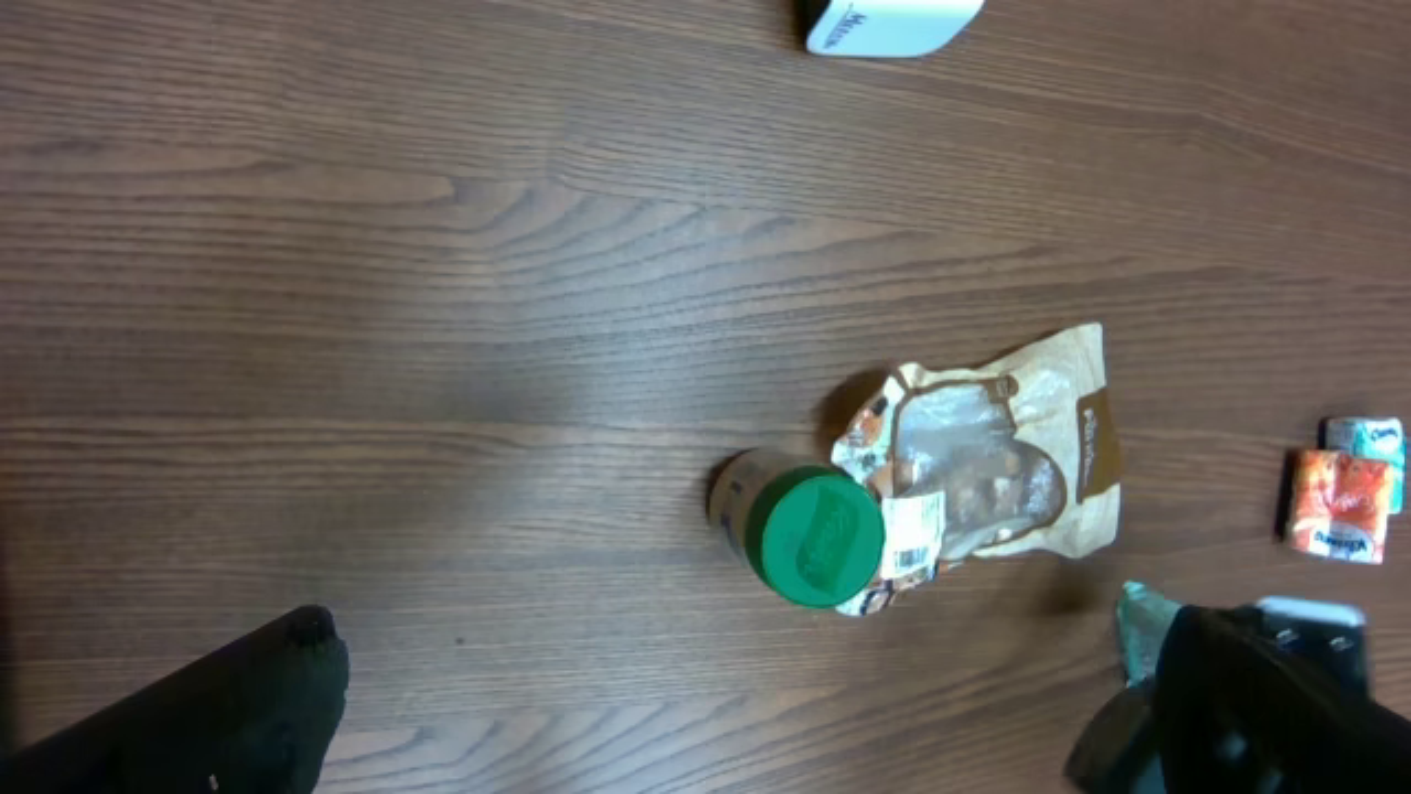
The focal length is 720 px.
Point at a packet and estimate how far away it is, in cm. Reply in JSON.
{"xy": [982, 451], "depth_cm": 42.9}
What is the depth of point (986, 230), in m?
0.451
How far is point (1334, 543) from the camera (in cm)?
53.1
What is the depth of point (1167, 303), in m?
0.500
